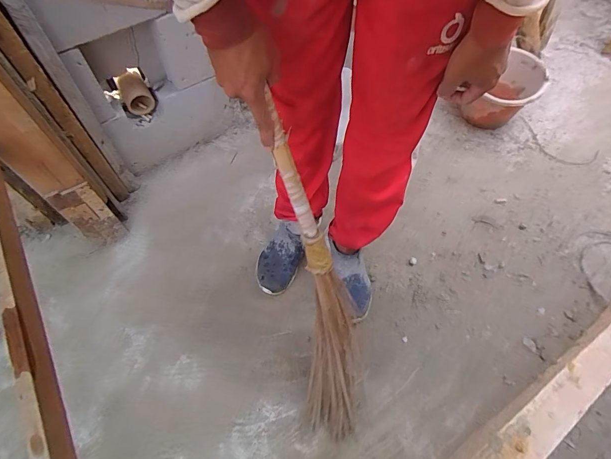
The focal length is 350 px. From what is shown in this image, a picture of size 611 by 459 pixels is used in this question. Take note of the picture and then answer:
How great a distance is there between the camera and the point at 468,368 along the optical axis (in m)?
0.852

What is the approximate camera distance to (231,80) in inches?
16.48

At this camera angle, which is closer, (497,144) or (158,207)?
(158,207)

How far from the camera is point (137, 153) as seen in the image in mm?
986

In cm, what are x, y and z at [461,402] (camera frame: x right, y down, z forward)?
(34.4, 38.6, 81.7)

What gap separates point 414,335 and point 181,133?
2.835ft

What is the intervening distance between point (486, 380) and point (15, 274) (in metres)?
0.940

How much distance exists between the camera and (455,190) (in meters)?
1.100

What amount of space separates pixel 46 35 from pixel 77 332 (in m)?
0.654

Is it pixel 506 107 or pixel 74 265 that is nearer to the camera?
pixel 74 265

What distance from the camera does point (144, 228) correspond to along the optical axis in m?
0.982

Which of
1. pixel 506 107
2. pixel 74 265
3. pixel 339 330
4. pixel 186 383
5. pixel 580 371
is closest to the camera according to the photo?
pixel 580 371

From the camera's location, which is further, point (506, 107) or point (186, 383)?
point (506, 107)

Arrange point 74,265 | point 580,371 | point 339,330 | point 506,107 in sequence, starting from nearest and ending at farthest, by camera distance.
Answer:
point 580,371, point 339,330, point 74,265, point 506,107

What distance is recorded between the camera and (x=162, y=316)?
0.872 meters

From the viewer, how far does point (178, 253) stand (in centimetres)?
95.7

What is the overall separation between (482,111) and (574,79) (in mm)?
485

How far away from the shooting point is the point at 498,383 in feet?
2.719

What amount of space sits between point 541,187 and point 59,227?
1417 mm

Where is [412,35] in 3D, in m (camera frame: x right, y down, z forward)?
(0.138, -0.253, 0.473)

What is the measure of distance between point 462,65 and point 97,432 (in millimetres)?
976

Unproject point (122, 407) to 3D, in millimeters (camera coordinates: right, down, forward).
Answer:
(-416, 402, 764)

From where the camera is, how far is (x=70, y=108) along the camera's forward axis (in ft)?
2.422
